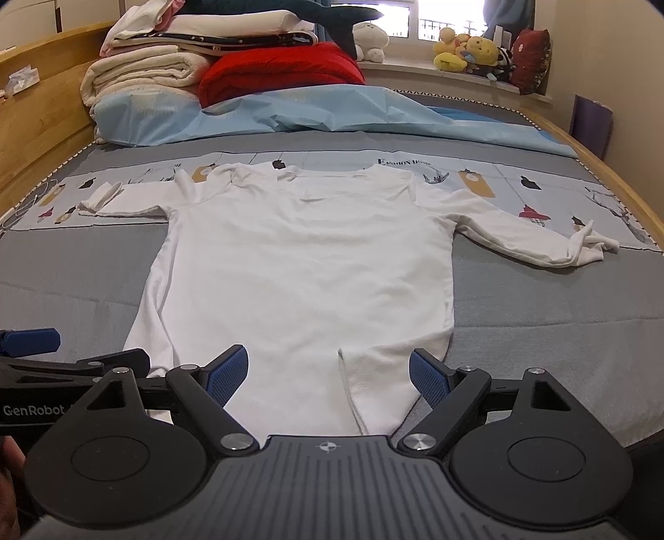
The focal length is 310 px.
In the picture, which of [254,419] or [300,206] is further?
[300,206]

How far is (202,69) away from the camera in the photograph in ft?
2.867

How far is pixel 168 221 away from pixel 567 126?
168.3 centimetres

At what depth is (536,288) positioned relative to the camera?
1.235 feet

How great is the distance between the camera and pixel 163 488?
3.9 centimetres

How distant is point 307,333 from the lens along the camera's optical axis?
339 mm

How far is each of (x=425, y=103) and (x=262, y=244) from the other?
107.7cm

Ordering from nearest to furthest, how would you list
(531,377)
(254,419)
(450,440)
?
(450,440) → (531,377) → (254,419)

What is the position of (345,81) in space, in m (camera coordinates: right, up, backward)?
(0.053, 0.637, -0.857)

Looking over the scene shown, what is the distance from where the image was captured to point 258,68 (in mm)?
811

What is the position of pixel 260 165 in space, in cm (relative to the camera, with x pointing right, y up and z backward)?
(-15.6, 25.6, -65.9)

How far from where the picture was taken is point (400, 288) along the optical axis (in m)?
0.386

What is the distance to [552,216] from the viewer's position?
51.9cm

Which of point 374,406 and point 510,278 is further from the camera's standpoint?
point 510,278

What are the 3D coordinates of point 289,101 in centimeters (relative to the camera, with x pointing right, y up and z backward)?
(-12.7, 55.2, -85.5)

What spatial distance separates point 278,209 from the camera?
1.746ft

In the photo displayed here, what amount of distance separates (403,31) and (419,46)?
0.719 feet

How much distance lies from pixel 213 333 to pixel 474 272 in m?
0.353

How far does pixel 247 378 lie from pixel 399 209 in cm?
37.5

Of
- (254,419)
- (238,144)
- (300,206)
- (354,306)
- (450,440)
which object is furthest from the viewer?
(238,144)

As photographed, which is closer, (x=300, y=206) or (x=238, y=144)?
(x=300, y=206)

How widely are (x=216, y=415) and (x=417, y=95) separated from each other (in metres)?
1.523

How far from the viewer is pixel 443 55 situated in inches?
44.88
